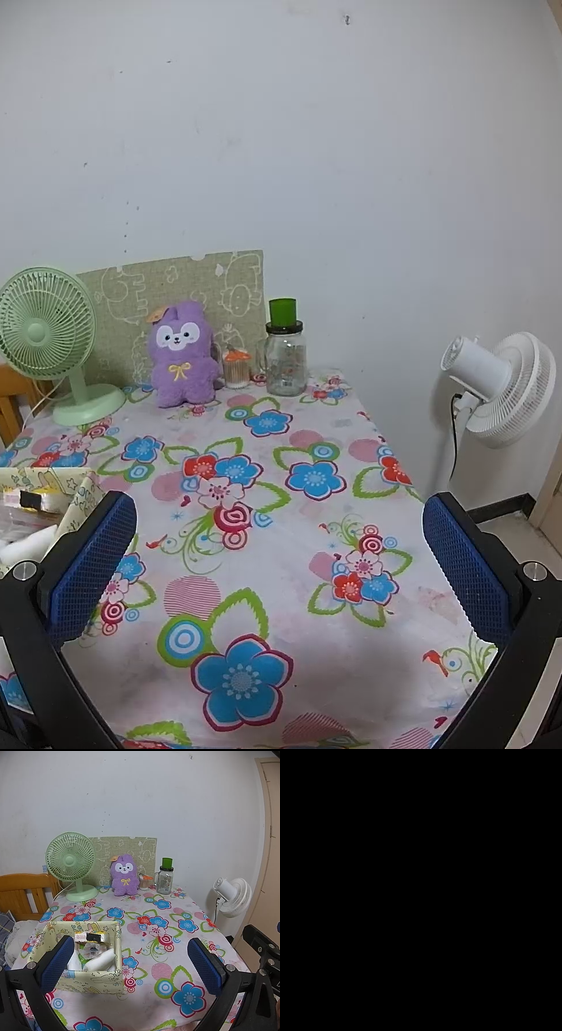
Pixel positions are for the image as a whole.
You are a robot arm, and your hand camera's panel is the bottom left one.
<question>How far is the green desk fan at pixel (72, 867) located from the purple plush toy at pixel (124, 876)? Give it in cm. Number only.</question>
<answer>25.9</answer>
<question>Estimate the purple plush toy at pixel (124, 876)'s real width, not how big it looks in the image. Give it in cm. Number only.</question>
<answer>12.7</answer>
